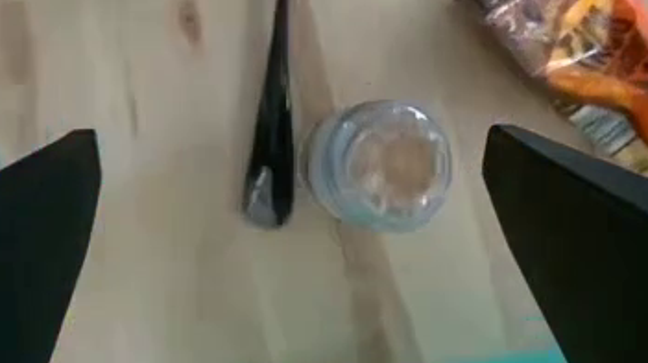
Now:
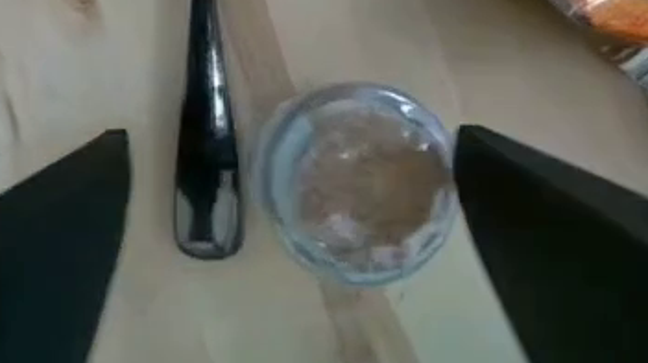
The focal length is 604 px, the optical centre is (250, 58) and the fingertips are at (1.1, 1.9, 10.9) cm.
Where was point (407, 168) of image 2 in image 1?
[420, 152]
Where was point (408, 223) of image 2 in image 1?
[419, 187]
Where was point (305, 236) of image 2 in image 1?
[355, 191]
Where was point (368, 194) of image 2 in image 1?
[394, 165]
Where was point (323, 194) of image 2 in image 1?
[365, 163]
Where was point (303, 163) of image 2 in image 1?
[354, 143]
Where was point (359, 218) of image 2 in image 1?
[390, 180]
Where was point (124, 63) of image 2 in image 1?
[217, 81]
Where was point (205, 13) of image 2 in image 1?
[279, 50]
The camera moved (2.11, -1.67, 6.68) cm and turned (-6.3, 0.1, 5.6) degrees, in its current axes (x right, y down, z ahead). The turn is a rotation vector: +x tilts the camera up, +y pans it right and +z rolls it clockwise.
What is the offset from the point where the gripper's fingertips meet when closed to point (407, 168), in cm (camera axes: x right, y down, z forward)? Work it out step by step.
Match in image 1: (420, 152)
Lens distortion: small
Without the rotation = (420, 152) rotated by (6.3, -0.1, -5.6) degrees = (422, 68)
Parallax in y = 68 - 168 = -100 px
Pixels from centre = 68 - 58 = 10 px
Depth = (focal length * move down - pixels from centre * move ahead) / parallax = (604 * (-1.67) - 10 * 6.68) / (-100) = (-1008.68 - 66.8) / (-100) = -1075.48 / (-100) = 10.8 cm
Right of the camera = (x - centre x) * depth / focal length = (407 - 250) * 10.8 / 604 = 2.8 cm
Down from the camera = (y - centre y) * depth / focal length = (168 - 58) * 10.8 / 604 = 2.0 cm
From the fingertips = (right, down, depth) - fingertips = (2.8, 2.0, 10.8) - (1.1, 1.9, 10.9) = (1.7, 0.1, -0.1) cm
Is that point where the fingertips would close? yes
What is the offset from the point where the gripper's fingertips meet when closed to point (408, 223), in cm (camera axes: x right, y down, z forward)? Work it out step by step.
Match in image 1: (419, 187)
Lens distortion: small
Without the rotation = (419, 187) rotated by (6.3, -0.1, -5.6) degrees = (424, 102)
Parallax in y = 102 - 223 = -121 px
Pixels from centre = 102 - 58 = 44 px
Depth = (focal length * move down - pixels from centre * move ahead) / parallax = (604 * (-1.67) - 44 * 6.68) / (-121) = (-1008.68 - 293.92) / (-121) = -1302.6 / (-121) = 10.8 cm
Right of the camera = (x - centre x) * depth / focal length = (408 - 250) * 10.8 / 604 = 2.8 cm
Down from the camera = (y - centre y) * depth / focal length = (223 - 58) * 10.8 / 604 = 3.0 cm
From the fingertips = (right, down, depth) - fingertips = (2.8, 3.0, 10.8) - (1.1, 1.9, 10.9) = (1.7, 1.1, -0.1) cm
Is that point where the fingertips would close? yes
